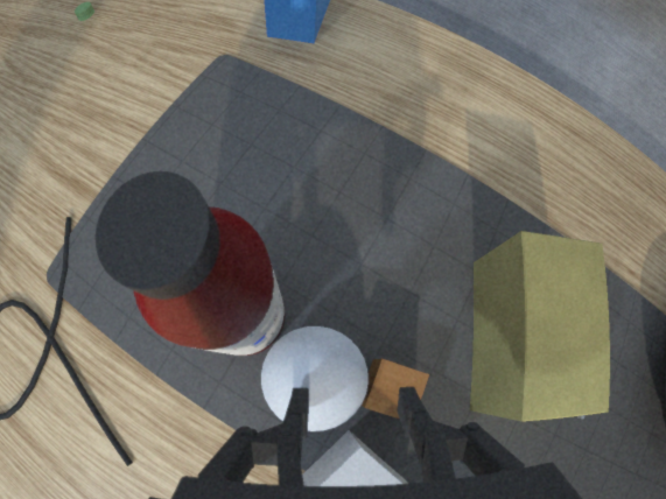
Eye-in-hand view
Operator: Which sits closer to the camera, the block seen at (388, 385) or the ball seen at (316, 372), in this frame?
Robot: ball
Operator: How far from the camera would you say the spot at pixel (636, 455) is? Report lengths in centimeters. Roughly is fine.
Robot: 22
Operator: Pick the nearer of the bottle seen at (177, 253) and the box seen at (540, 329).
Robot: bottle
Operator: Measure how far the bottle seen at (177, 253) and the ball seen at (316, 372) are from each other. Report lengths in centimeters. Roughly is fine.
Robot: 11
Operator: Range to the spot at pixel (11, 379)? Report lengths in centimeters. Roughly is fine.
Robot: 20
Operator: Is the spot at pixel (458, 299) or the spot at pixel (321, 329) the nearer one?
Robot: spot at pixel (321, 329)
